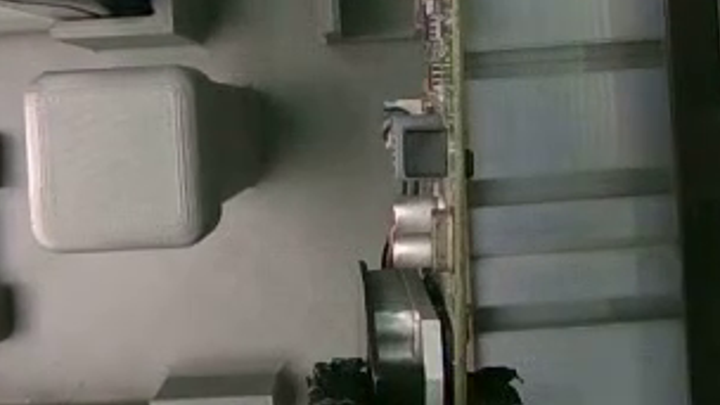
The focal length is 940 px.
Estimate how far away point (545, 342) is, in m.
0.292
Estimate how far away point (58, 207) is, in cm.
14.7
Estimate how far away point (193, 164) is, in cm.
14.8
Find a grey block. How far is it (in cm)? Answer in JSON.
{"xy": [140, 152], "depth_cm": 14.7}
